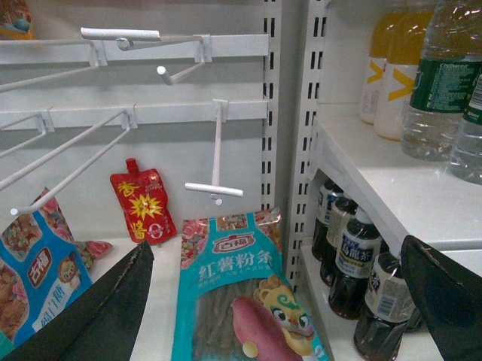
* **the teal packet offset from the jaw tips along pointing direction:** 0.21 meters.
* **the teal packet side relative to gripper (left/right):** Left.
